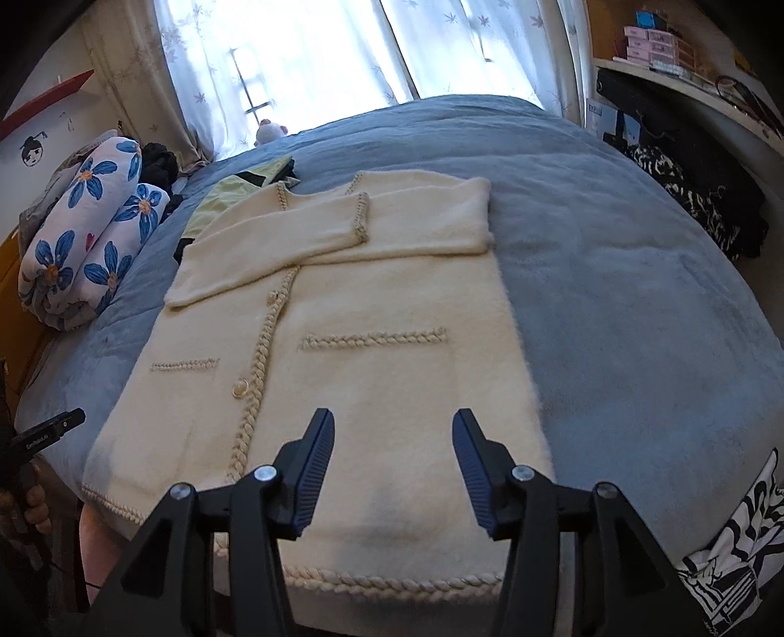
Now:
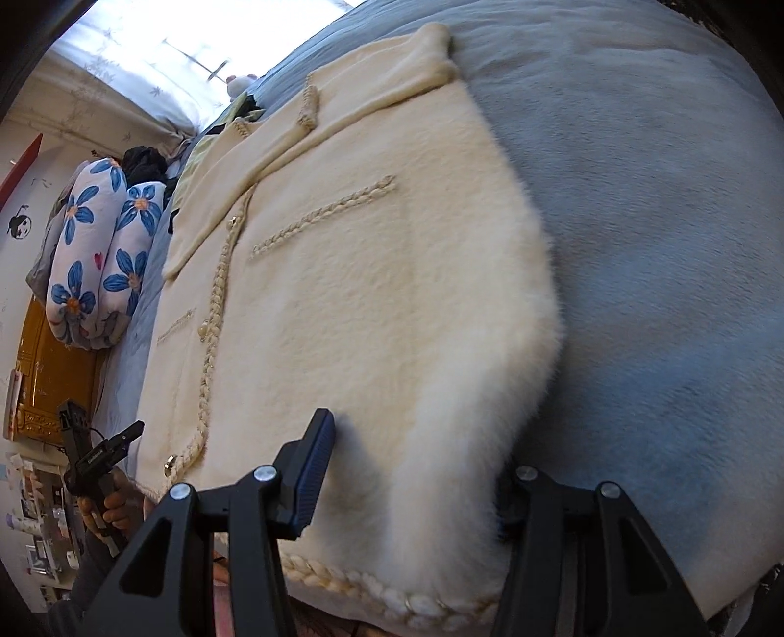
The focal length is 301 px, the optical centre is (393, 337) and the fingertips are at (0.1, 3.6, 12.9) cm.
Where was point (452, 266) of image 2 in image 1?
[484, 405]
